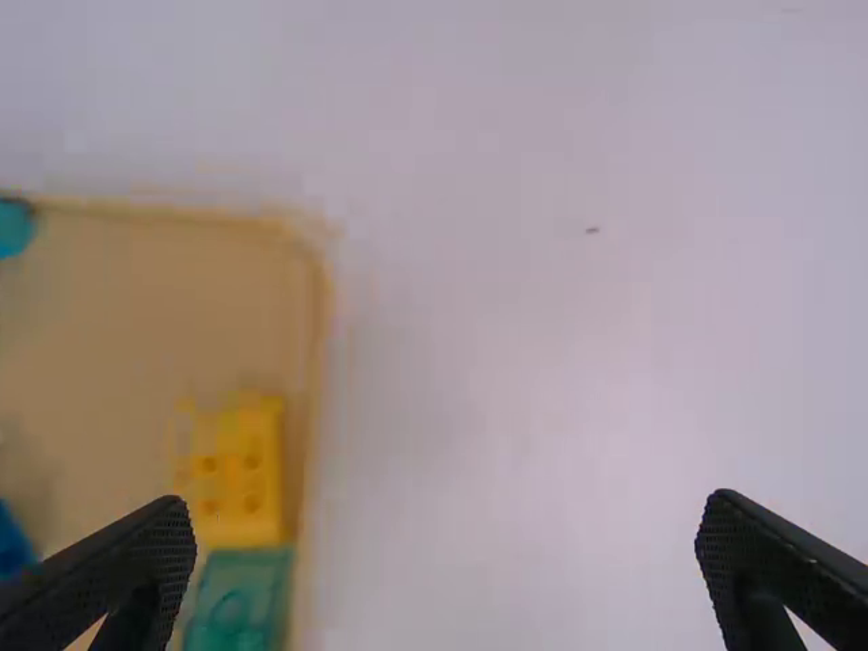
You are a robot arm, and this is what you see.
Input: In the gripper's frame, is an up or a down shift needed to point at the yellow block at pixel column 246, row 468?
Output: Down.
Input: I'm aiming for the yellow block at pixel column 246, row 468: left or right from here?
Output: Left.
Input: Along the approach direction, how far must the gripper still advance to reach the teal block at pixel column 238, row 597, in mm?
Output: 72 millimeters.
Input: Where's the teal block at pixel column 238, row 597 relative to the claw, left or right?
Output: Left.
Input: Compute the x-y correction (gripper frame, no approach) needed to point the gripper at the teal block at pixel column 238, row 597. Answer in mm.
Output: Left by 84 millimeters, down by 116 millimeters.
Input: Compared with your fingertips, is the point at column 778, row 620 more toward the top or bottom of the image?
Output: Bottom.
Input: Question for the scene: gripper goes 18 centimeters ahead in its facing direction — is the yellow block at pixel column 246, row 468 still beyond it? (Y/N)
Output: N.
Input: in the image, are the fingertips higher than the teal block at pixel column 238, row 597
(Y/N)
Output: Y.
